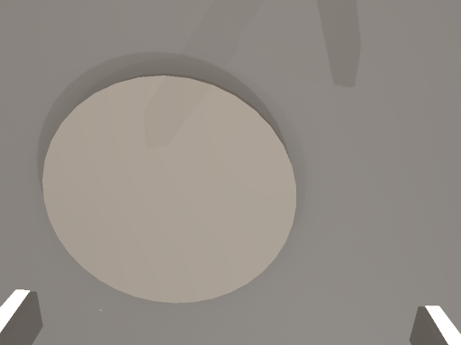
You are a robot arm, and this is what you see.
Is the gripper to the left of the coaster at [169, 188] in the image? No
Would the coaster remain out ahead of the end effector after it moves 6 centimeters forward? No
Vertical offset of the coaster w.r.t. gripper axis, tool frame. Up: 2.2 centimeters
distance left right from fingers to the surface at [21, 117]? Left: 6.7 centimeters
Does pointing the jaws straight at the surface at [291, 39] require an upward or a downward shift in the gripper camera image? Up
How far must the fingertips go to be at the surface at [441, 192]? 8.5 centimeters
Could you tell me how far to the left or right the surface at [291, 39] is from the fingers? Right: 1.8 centimeters
